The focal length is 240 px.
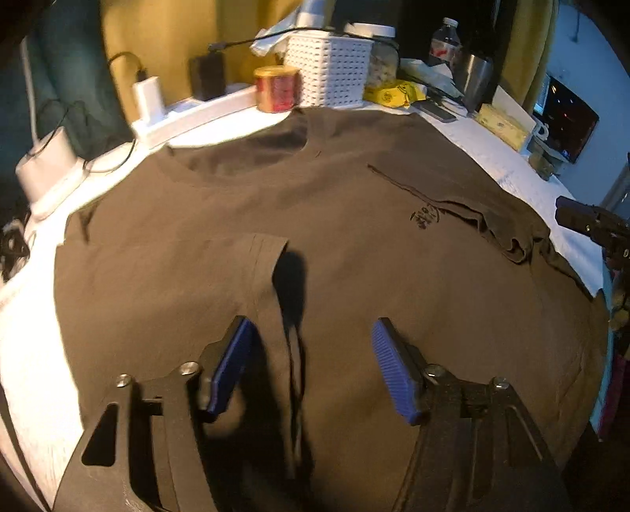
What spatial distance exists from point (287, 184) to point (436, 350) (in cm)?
15.8

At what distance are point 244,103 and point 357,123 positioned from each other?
160 mm

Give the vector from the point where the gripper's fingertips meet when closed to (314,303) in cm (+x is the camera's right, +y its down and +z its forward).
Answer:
(0.1, -1.1, 0.2)

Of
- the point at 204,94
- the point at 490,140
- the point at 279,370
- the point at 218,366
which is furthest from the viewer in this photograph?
the point at 490,140

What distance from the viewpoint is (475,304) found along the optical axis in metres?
0.140

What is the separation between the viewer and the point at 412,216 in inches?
7.11

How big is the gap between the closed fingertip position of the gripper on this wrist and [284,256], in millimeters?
44

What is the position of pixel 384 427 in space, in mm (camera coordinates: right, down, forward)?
(36, 84, 96)

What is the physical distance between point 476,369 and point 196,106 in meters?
0.379

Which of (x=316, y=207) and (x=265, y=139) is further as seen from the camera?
(x=265, y=139)

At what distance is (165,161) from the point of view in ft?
0.608

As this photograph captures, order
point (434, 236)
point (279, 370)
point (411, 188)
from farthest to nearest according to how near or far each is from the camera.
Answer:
point (411, 188), point (434, 236), point (279, 370)

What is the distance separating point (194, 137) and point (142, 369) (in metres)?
0.249

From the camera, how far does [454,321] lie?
0.132m

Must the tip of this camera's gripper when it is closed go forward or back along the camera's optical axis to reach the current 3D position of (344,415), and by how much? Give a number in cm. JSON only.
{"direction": "back", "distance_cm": 3.1}

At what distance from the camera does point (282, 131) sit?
217mm

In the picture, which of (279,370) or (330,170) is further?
(330,170)

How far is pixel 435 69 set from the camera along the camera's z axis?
0.313 m

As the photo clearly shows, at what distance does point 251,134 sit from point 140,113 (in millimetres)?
176

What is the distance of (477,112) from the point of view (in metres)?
0.364

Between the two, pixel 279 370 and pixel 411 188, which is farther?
pixel 411 188

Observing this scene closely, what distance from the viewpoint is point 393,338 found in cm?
9.3

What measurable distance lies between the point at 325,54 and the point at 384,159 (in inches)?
6.18

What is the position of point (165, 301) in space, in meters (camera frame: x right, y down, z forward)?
(-0.085, 0.024, 0.120)

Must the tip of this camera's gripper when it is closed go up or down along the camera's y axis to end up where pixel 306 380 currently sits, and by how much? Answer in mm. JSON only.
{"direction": "down", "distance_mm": 25}

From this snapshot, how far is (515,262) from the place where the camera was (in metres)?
0.164

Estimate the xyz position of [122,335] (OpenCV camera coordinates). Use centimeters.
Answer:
(-11.0, 4.4, 10.3)
